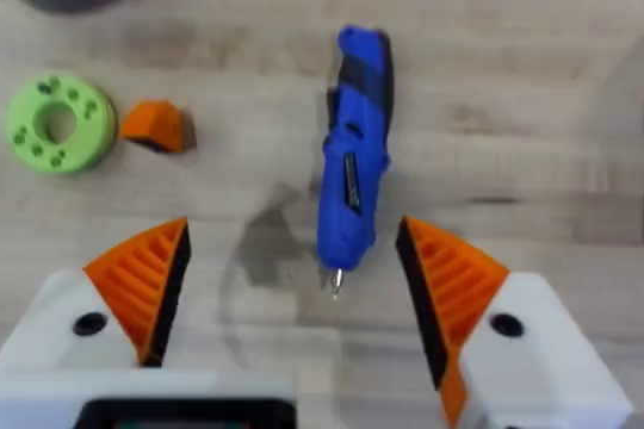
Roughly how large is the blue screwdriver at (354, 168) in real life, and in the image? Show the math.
Physical span ≈ 19.5 cm
Edge pixels: (347, 270), (366, 29)
Apparent span = √((366 - 347)² + (270 - 29)²) = 242 px
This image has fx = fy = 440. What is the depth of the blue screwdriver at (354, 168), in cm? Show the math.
Distance from the camera = focal length · physical span / apparent span = 440 · 19.5 / 242 = 35.5 cm
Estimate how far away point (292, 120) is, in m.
0.386
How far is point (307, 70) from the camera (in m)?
0.387
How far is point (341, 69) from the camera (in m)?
0.361
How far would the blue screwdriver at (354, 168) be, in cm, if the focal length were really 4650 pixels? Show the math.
Distance from the camera = focal length · physical span / apparent span = 4650 · 19.5 / 242 = 374.7 cm
